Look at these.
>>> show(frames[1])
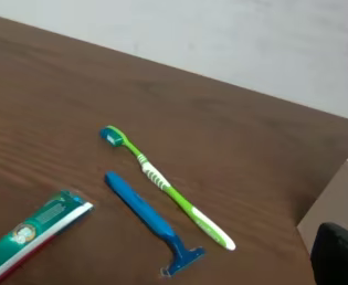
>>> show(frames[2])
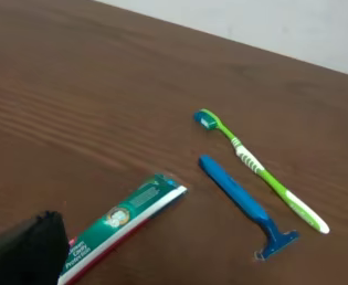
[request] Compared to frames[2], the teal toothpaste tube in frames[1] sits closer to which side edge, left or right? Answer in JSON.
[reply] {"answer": "left"}
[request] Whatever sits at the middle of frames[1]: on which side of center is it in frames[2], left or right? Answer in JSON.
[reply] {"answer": "right"}
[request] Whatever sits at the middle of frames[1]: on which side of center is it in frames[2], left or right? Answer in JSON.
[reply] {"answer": "right"}
